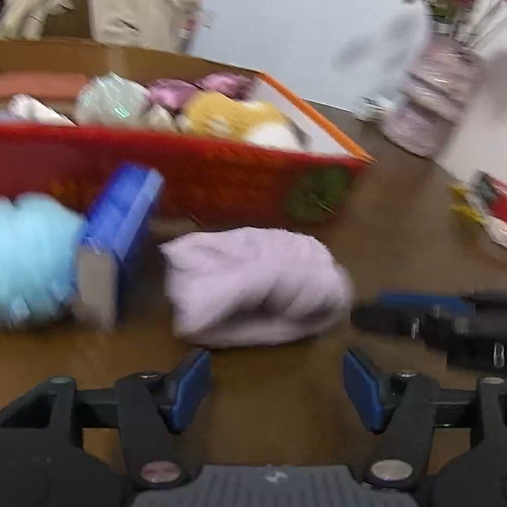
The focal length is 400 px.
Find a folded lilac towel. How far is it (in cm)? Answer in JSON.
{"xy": [256, 288], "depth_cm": 17.6}
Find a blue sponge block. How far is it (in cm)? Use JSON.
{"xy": [120, 229], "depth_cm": 16.5}
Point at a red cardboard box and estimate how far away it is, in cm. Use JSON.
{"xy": [209, 180], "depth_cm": 25.6}
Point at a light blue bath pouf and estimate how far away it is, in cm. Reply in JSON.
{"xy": [7, 257], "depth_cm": 14.6}
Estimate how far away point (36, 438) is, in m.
0.062
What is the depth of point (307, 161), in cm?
28.1
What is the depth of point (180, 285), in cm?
17.6
